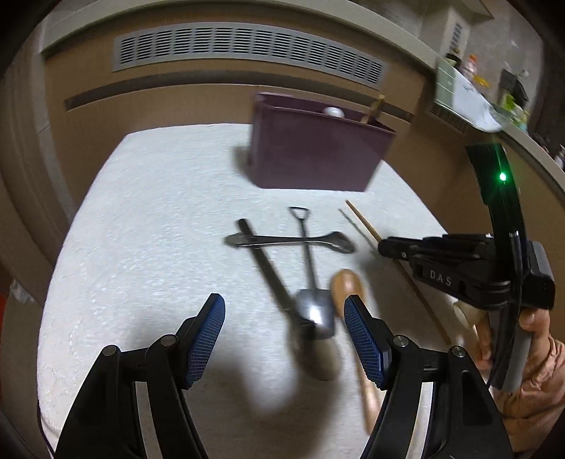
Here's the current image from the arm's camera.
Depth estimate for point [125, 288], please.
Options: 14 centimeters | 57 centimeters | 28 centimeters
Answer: 14 centimeters
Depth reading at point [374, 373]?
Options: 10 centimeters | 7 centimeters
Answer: 7 centimeters
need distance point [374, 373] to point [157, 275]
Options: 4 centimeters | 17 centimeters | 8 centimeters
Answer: 17 centimeters
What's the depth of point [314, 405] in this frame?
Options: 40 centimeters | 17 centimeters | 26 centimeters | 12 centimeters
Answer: 12 centimeters
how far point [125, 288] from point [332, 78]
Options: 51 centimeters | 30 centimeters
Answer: 51 centimeters
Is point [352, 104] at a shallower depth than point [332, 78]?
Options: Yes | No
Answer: No
